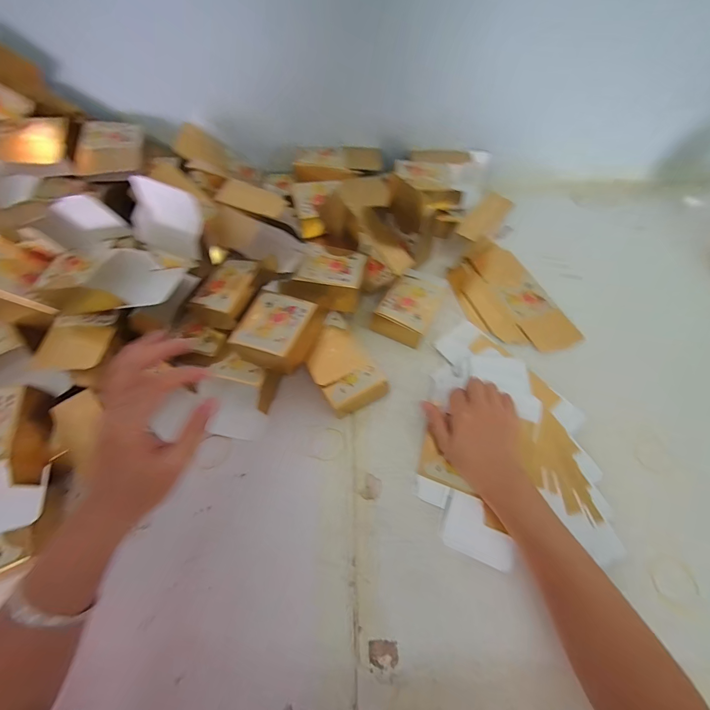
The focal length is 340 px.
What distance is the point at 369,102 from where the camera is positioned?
1.937ft

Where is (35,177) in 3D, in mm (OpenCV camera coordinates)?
(-454, -252, 480)

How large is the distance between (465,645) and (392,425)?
0.211m

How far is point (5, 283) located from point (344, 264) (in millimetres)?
385

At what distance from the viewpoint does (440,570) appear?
33.4cm

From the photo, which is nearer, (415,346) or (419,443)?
(419,443)

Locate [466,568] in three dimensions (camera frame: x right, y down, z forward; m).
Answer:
(0.109, 0.210, 0.332)

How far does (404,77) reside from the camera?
58.8 cm

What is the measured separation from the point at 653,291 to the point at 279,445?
586 mm

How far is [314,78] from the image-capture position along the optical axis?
554mm

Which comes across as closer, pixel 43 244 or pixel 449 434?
pixel 449 434

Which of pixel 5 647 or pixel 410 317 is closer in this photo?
pixel 5 647

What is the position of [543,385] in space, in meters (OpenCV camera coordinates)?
(0.231, 0.037, 0.414)

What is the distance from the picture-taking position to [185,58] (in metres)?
0.617

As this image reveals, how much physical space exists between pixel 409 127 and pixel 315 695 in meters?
0.797

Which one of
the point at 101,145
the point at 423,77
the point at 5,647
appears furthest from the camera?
the point at 423,77

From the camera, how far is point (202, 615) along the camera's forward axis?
0.328 meters

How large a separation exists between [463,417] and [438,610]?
0.182 metres

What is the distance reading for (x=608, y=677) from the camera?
26.3 centimetres

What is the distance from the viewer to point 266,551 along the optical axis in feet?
1.175

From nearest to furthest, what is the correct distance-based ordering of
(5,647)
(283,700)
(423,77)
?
(5,647)
(283,700)
(423,77)

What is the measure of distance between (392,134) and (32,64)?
527 mm

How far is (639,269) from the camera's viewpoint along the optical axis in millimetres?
528
